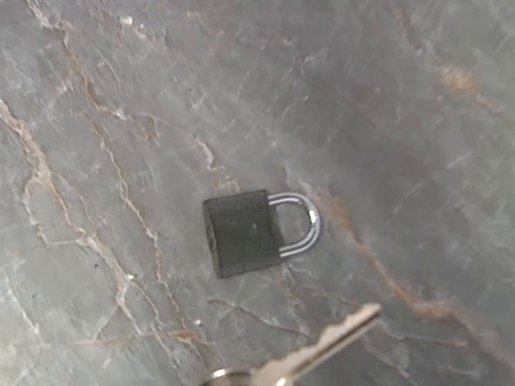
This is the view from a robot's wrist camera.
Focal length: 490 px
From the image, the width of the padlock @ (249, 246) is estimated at 3.1 centimetres.
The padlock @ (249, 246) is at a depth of 21.1 centimetres.
